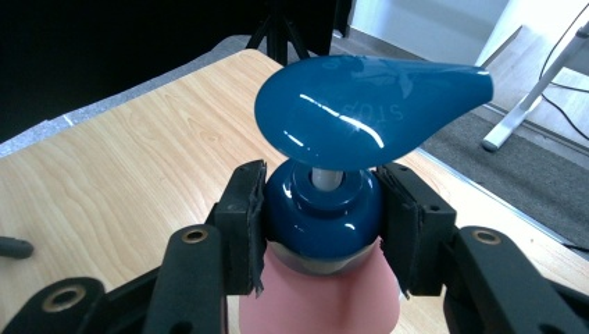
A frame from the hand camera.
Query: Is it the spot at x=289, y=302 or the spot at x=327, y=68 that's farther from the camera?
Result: The spot at x=289, y=302.
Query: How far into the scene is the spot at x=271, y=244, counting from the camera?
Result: ~9.0 centimeters.
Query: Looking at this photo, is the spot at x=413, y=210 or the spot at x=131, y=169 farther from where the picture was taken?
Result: The spot at x=131, y=169.
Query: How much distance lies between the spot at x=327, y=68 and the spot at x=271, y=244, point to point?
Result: ~5.2 centimeters.
